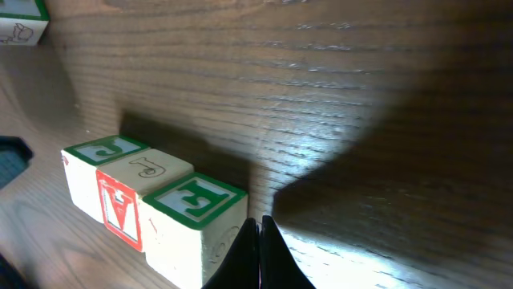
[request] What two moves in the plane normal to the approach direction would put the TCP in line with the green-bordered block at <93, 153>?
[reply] Left: 3 in, up: 1 in.
